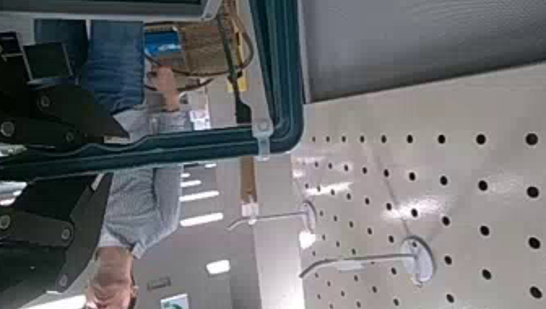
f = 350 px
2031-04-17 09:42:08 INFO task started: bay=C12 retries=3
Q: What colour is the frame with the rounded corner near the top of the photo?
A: Dark teal green
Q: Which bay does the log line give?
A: The log line gives bay C12.
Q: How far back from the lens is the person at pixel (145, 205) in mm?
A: The camera is 1333 millimeters from the person at pixel (145, 205).
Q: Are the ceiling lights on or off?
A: The ceiling lights are on.
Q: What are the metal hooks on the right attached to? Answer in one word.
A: Pegboard
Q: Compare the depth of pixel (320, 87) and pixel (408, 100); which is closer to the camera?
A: Pixel (408, 100) is closer.
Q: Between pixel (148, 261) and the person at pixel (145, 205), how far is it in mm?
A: The distance is about 2094 millimeters.
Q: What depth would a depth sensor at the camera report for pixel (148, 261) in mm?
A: 3170 millimeters or so.
